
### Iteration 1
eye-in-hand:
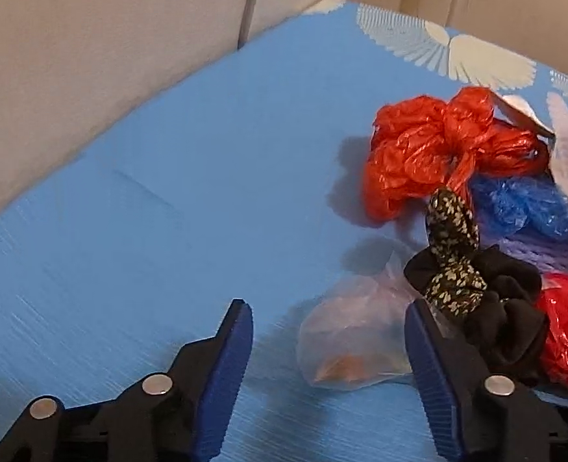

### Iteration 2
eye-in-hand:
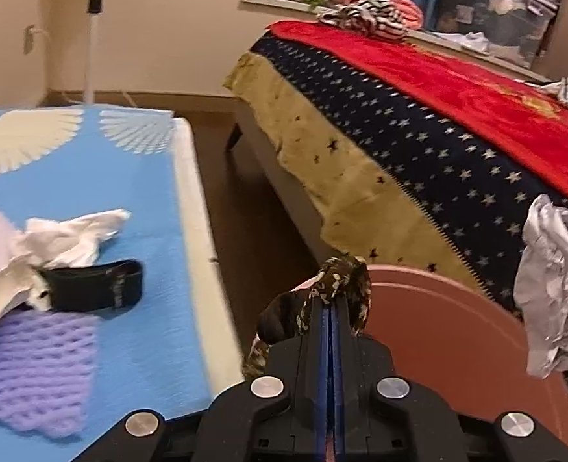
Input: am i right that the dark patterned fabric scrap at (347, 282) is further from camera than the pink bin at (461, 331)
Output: no
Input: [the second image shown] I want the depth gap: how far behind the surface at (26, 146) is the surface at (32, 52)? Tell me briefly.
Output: My estimate is 0.629 meters.
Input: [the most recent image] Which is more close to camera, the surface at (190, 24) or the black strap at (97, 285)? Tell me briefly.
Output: the black strap at (97, 285)
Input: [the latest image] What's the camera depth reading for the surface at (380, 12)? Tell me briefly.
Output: Approximately 0.856 meters.
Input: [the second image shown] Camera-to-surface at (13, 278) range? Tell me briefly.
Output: It's roughly 0.201 meters from the lens.
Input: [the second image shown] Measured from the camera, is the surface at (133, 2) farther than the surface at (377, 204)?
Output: yes
